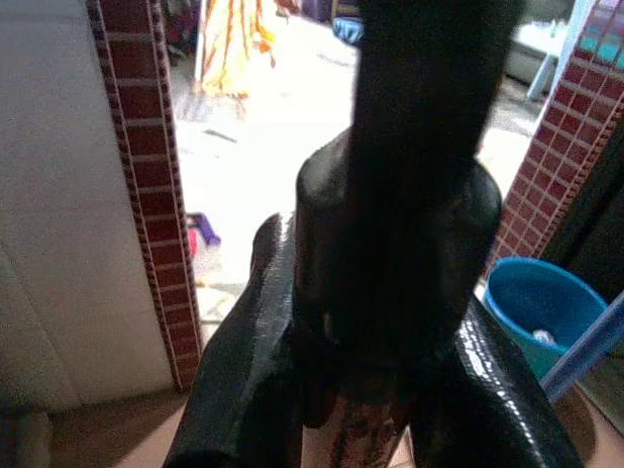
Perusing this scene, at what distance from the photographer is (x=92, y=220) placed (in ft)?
1.945

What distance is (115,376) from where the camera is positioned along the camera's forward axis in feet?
2.712

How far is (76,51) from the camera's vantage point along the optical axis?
456 millimetres

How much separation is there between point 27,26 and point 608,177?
42.73 inches

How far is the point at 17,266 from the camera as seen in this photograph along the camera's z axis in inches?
24.04

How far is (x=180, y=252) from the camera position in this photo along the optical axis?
2.168 feet

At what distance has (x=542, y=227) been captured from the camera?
1018 millimetres

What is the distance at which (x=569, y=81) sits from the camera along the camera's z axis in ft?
2.958

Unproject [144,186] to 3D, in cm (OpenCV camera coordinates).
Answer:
(-23.2, -6.6, 57.3)

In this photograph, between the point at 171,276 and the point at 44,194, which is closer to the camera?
the point at 44,194

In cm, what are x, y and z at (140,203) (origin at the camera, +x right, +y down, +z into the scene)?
(-24.4, -4.3, 58.9)

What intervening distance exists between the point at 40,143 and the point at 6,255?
7.73 inches

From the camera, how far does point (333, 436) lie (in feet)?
0.241

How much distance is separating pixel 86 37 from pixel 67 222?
10.20 inches

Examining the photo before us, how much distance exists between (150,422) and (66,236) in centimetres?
45.7

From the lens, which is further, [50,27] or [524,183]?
[524,183]

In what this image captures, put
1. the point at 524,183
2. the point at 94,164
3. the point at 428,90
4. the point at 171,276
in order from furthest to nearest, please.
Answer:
the point at 524,183 → the point at 171,276 → the point at 94,164 → the point at 428,90

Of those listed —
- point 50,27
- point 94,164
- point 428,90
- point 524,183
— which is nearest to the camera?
point 428,90

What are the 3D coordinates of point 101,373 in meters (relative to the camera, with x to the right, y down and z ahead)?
(-0.414, 0.274, 0.812)

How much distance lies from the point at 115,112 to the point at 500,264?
837mm

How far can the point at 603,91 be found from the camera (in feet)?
2.746

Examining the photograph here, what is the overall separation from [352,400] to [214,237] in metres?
1.253

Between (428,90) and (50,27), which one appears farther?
(50,27)
